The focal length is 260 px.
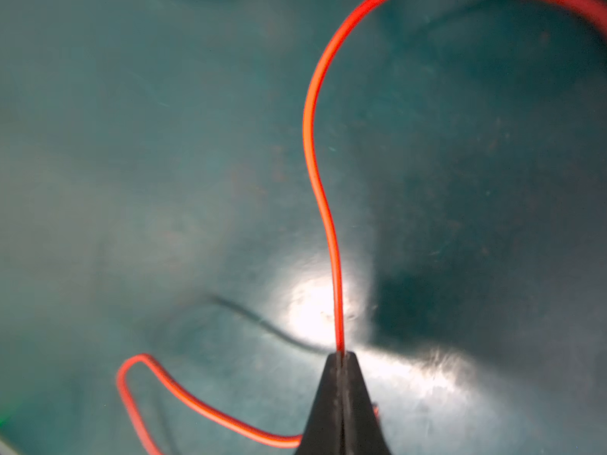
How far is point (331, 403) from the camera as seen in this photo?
70 millimetres

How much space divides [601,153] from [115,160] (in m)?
0.231

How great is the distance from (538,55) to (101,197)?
0.229m

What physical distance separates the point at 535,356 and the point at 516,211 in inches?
2.14

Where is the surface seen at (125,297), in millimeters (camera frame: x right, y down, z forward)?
(-107, 40, 178)

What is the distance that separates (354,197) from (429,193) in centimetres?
3.1

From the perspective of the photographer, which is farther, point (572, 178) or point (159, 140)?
point (159, 140)

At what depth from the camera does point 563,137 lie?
0.078 meters

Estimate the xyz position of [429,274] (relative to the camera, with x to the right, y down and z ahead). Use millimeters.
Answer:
(53, 19, 103)

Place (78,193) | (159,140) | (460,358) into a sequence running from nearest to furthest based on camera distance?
1. (460,358)
2. (159,140)
3. (78,193)

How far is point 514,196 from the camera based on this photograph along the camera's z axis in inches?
3.41

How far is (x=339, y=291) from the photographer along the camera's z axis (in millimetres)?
116

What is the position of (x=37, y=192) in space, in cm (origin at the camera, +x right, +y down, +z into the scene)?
(-17.3, -2.2, 19.9)

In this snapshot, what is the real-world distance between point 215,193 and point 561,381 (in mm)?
170

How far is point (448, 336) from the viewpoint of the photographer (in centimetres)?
10.2

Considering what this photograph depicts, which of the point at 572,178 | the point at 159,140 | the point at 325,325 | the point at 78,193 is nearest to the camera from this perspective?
the point at 572,178

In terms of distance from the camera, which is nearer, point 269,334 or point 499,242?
point 499,242

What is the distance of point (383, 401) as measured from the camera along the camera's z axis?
0.117 meters

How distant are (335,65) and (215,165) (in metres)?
0.075

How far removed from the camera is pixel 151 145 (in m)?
0.155

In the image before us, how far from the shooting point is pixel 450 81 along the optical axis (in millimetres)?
91

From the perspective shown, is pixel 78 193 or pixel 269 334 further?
pixel 78 193

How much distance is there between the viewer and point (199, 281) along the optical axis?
0.502ft
